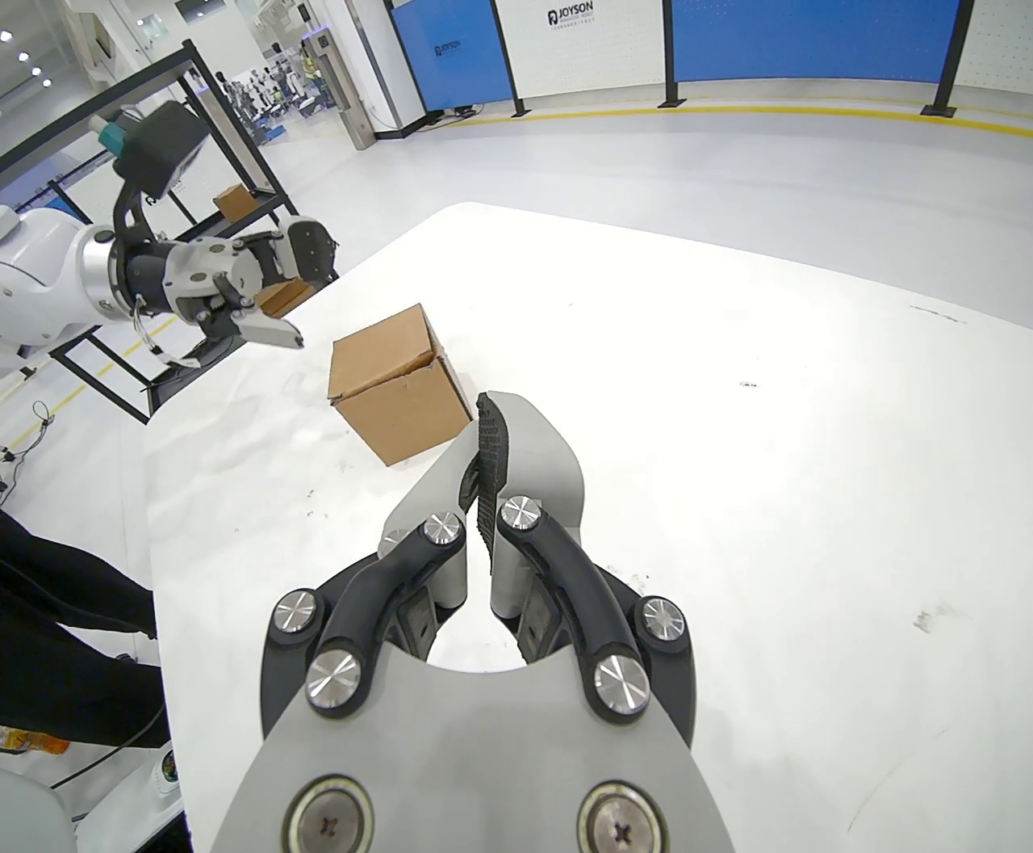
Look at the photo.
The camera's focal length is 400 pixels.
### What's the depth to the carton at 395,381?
10.9 inches.

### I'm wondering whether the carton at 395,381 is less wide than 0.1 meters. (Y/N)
Y

